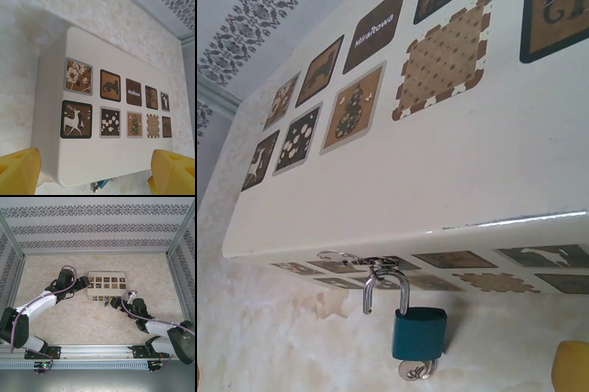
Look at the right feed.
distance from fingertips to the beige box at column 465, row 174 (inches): 2.2
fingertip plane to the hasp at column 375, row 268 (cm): 6.3
